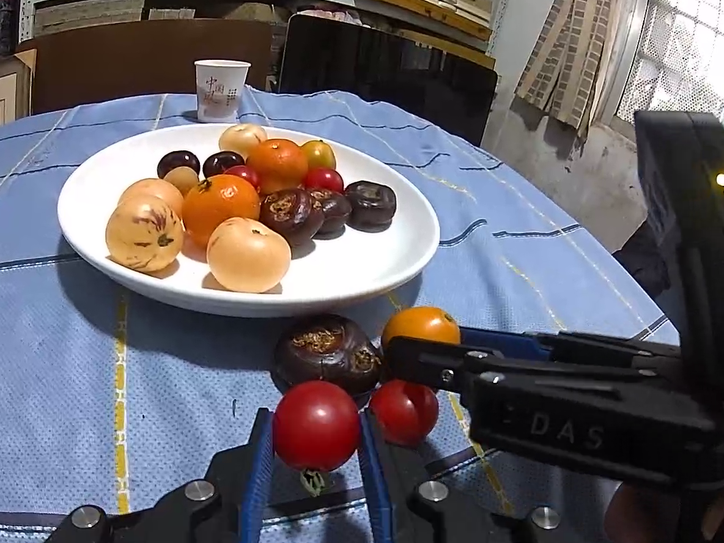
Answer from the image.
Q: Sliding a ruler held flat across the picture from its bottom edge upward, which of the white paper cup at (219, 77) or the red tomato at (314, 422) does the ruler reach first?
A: The red tomato
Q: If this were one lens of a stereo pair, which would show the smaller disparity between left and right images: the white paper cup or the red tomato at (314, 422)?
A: The white paper cup
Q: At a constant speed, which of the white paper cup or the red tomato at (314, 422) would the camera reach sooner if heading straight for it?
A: The red tomato
